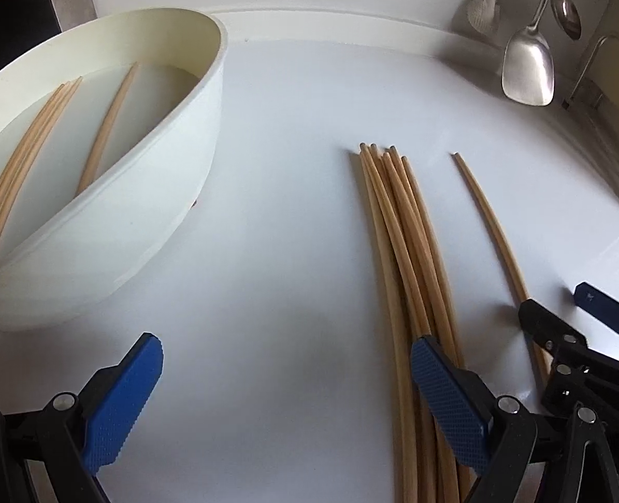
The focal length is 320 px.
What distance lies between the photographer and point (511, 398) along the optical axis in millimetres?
69

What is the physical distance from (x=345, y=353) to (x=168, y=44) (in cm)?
27.4

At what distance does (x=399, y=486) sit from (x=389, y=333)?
0.079 m

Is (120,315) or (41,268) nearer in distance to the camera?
(41,268)

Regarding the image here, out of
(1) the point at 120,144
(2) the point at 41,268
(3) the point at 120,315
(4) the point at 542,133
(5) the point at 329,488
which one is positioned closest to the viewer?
(2) the point at 41,268

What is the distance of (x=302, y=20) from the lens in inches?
11.68

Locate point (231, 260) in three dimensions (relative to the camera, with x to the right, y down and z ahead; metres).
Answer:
(-0.042, 0.005, 0.168)

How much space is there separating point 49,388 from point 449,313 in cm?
22.3

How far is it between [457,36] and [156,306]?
428 millimetres

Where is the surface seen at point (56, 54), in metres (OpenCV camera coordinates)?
(-0.246, -0.196, 0.192)

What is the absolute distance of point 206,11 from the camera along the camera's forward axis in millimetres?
280

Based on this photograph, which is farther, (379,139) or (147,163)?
(379,139)

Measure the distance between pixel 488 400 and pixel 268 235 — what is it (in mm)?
139

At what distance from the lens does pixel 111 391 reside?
0.225 ft

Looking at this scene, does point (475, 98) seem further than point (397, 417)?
Yes

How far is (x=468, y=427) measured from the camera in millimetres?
69

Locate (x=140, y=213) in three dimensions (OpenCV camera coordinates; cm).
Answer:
(-7.1, -1.6, 11.9)

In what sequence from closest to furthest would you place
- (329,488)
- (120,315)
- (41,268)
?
(41,268) < (329,488) < (120,315)

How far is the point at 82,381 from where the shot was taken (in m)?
0.124

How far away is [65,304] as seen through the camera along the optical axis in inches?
4.60

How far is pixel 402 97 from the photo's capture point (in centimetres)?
26.6

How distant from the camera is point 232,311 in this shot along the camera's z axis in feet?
0.505

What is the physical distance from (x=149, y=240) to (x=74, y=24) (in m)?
0.314
